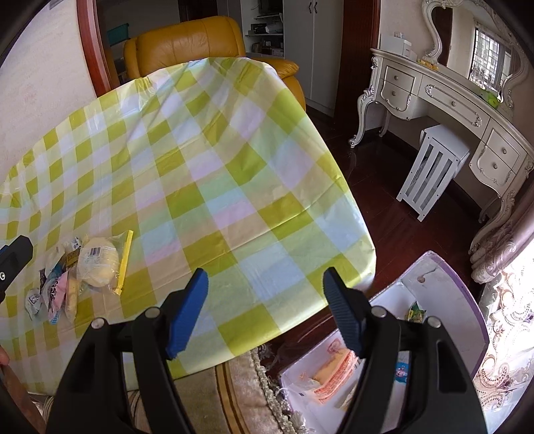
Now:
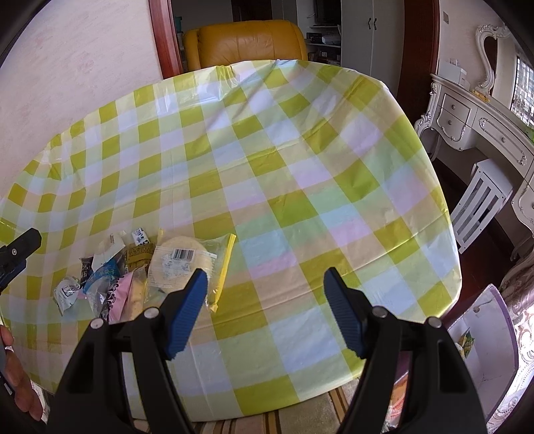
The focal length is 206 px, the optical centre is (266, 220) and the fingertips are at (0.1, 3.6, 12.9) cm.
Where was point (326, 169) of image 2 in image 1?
[220, 158]
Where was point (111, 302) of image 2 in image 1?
[53, 295]
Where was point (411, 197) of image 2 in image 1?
[298, 169]
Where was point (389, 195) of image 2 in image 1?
[277, 172]
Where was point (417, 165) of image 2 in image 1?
[299, 136]
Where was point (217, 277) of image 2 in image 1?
[117, 266]
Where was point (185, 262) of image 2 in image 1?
[96, 257]
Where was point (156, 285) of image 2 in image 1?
[80, 278]
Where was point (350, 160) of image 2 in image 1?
[240, 145]
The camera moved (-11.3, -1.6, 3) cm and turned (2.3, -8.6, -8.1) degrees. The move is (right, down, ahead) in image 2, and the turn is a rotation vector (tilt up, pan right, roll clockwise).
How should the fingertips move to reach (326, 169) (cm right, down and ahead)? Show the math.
Match in image 1: (220, 158)
Lens distortion: too large to triangulate
Estimated depth ~ 32.3 cm
Right of the camera ~ 10.0 cm
Down from the camera ~ -8.4 cm
Offset = (right, down, depth) - fingertips = (10.0, -8.4, 32.3) - (0.1, 3.6, 12.9) = (9.9, -12.0, 19.4) cm
Between the fingers? no
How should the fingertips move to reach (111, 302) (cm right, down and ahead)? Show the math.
Match in image 1: (53, 295)
Lens distortion: large, but it mostly cancels out here
With the camera's turn undone = (53, 295) rotated by (-2.3, 8.6, 8.1) degrees = (99, 269)
Disparity in y = 269 - 302 = -33 px
Pixels from centre = 269 - 220 = 49 px
Depth = (focal length * move down - pixels from centre * move ahead) / disparity = (206 * (-1.6) - 49 * 3) / (-33) = (-329.6 - 147) / (-33) = -476.6 / (-33) = 14.4 cm
Right of the camera ~ -14.9 cm
Down from the camera ~ 7.8 cm
Offset = (right, down, depth) - fingertips = (-14.9, 7.8, 14.4) - (0.1, 3.6, 12.9) = (-15.0, 4.2, 1.5) cm
Between the fingers? no
